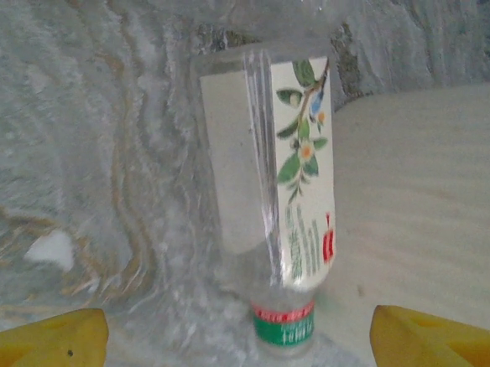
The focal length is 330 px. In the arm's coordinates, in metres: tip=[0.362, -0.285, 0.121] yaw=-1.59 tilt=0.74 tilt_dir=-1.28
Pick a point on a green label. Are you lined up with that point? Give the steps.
Green label: at (290, 328)
Where the gripper would land if lowered straight down: (108, 234)
Error right in the picture ≈ 0.087 m
Error up in the picture ≈ -0.068 m
Picture right, in the arm's axes = (cos(yaw), sin(yaw)) = (cos(-1.59), sin(-1.59)) = (-0.019, -1.000)
Picture up, in the arm's axes = (-sin(yaw), cos(yaw)) = (1.000, -0.019)
Move = error right × picture right + error up × picture up = 0.087 × (-0.019, -1.000) + (-0.068) × (1.000, -0.019) = (-0.070, -0.086) m
Goal = tip + move = (0.362, -0.285) + (-0.070, -0.086) = (0.292, -0.371) m
Length of the move = √((-0.070)² + (-0.086)²) = 0.111 m
Lined up (within 0.02 m)? 0.111 ≥ 0.02, so no
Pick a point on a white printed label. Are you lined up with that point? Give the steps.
White printed label: at (299, 83)
Where the gripper would land if lowered straight down: (108, 234)
Error right in the picture ≈ 0.066 m
Error up in the picture ≈ 0.072 m
Picture right, in the arm's axes = (cos(yaw), sin(yaw)) = (cos(-1.59), sin(-1.59)) = (-0.019, -1.000)
Picture up, in the arm's axes = (-sin(yaw), cos(yaw)) = (1.000, -0.019)
Move = error right × picture right + error up × picture up = 0.066 × (-0.019, -1.000) + 0.072 × (1.000, -0.019) = (0.071, -0.067) m
Goal = tip + move = (0.362, -0.285) + (0.071, -0.067) = (0.433, -0.352) m
Length of the move = √(0.071² + (-0.067)²) = 0.098 m
Lined up (within 0.02 m)? 0.098 ≥ 0.02, so no
